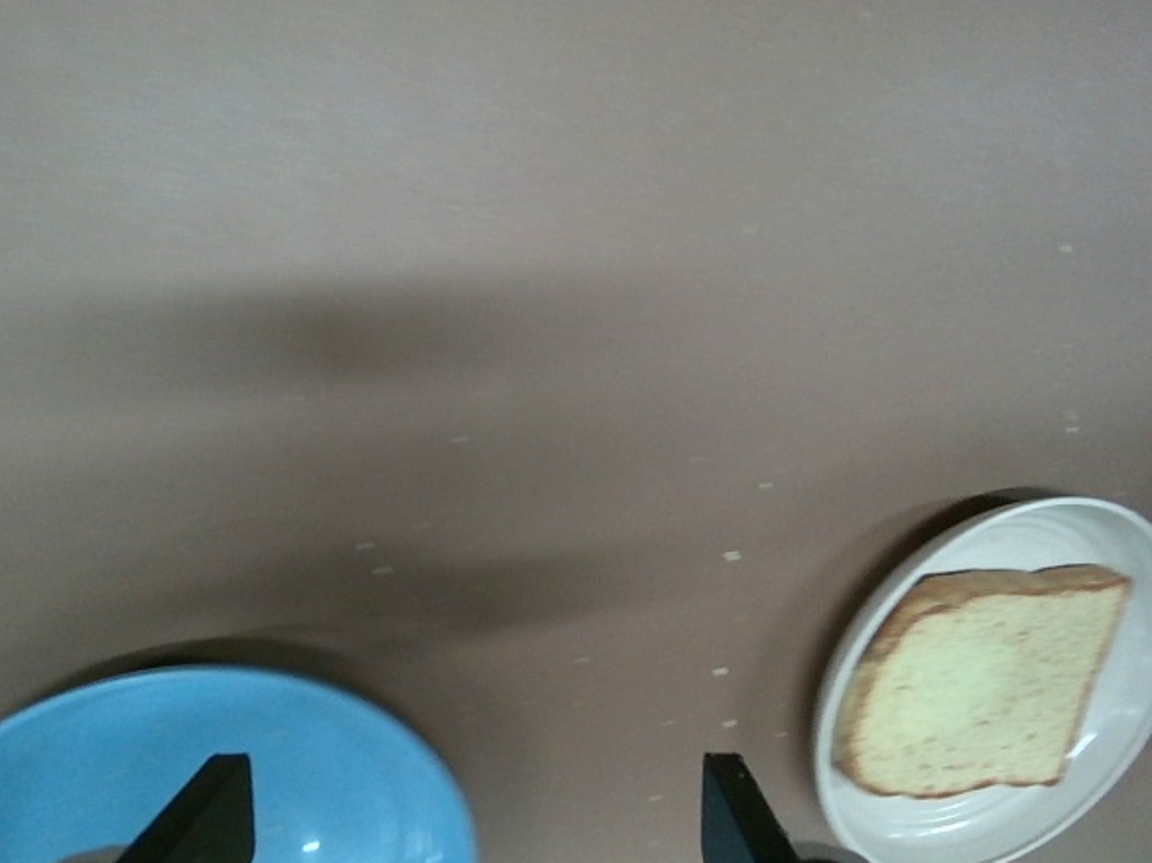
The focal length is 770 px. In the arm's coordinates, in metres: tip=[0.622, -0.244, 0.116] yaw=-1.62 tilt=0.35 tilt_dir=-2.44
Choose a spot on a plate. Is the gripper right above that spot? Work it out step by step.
Plate: pixel (961, 836)
Where the gripper would land: (416, 542)
Error right in the picture ≈ 0.264 m
Error up in the picture ≈ -0.191 m
Picture right, in the arm's axes = (cos(yaw), sin(yaw)) = (cos(-1.62), sin(-1.62)) = (-0.049, -0.999)
Picture up, in the arm's axes = (-sin(yaw), cos(yaw)) = (0.999, -0.049)
Move = error right × picture right + error up × picture up = 0.264 × (-0.049, -0.999) + (-0.191) × (0.999, -0.049) = (-0.204, -0.254) m
Goal = tip + move = (0.622, -0.244) + (-0.204, -0.254) = (0.418, -0.498) m
Length of the move = √((-0.204)² + (-0.254)²) = 0.326 m
Lined up (within 0.02 m)? 0.326 ≥ 0.02, so no
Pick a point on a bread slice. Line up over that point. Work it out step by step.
Bread slice: pixel (975, 678)
Where the gripper would land: (416, 542)
Error right in the picture ≈ 0.247 m
Error up in the picture ≈ -0.091 m
Picture right, in the arm's axes = (cos(yaw), sin(yaw)) = (cos(-1.62), sin(-1.62)) = (-0.049, -0.999)
Picture up, in the arm's axes = (-sin(yaw), cos(yaw)) = (0.999, -0.049)
Move = error right × picture right + error up × picture up = 0.247 × (-0.049, -0.999) + (-0.091) × (0.999, -0.049) = (-0.103, -0.242) m
Goal = tip + move = (0.622, -0.244) + (-0.103, -0.242) = (0.519, -0.486) m
Length of the move = √((-0.103)² + (-0.242)²) = 0.263 m
Lined up to begin with (within 0.02 m)? 0.263 ≥ 0.02, so no
